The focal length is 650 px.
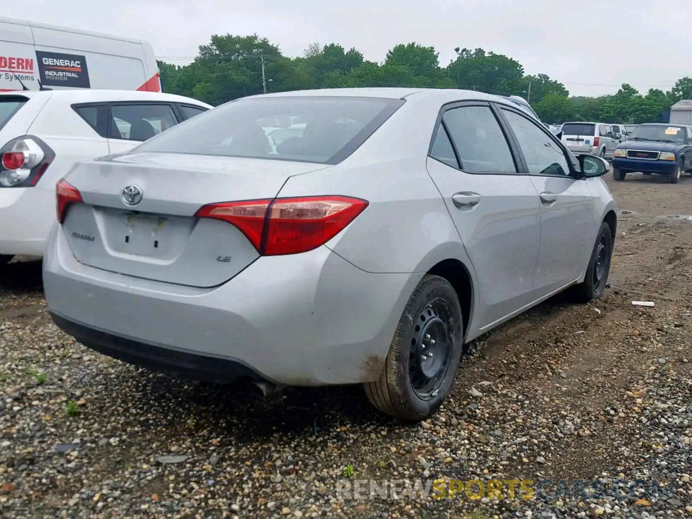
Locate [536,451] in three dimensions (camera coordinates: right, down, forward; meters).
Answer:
(0.85, 0.85, 2.91)

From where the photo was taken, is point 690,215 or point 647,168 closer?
point 690,215

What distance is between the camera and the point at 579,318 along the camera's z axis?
16.0ft

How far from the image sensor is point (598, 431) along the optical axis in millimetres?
3105

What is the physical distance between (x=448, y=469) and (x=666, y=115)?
197 feet

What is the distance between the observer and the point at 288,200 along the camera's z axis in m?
2.43

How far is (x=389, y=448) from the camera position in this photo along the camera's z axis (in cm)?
289

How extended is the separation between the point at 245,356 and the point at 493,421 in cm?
139

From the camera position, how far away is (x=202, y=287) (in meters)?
2.47

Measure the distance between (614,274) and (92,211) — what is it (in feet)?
16.9

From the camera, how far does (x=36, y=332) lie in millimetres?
4180

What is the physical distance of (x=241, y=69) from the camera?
70438 mm

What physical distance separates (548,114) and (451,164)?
245ft

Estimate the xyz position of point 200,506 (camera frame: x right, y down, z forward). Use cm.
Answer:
(-54, 92, 242)

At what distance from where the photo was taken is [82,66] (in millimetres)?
10750

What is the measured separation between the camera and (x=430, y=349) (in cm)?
310

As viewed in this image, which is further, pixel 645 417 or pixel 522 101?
pixel 522 101

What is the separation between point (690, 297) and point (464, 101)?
3071 millimetres

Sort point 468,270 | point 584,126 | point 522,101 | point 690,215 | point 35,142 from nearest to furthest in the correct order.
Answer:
point 468,270
point 35,142
point 690,215
point 522,101
point 584,126

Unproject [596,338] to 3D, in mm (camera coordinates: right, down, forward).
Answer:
(1706, 540, 4449)

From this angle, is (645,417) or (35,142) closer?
(645,417)

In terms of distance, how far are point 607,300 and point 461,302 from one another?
8.28 ft

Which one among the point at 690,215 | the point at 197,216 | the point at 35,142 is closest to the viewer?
the point at 197,216
